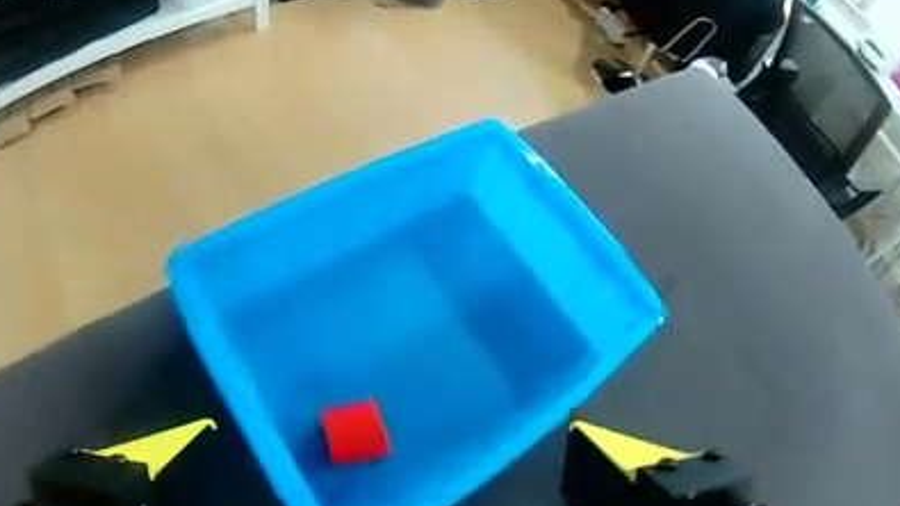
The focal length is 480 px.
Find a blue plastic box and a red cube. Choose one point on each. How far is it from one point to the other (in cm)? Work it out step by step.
Blue plastic box: pixel (443, 283), depth ≈ 31.3 cm
Red cube: pixel (356, 436), depth ≈ 22.5 cm
Gap across the image ≈ 8.7 cm
Depth gap = 31.3 − 22.5 = 8.8 cm
Distance = √(gap across the image² + depth gap²) = √(8.7² + 8.8²) = 12.4 cm
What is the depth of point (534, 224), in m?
0.310
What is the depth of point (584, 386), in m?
0.215
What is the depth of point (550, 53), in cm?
179.9
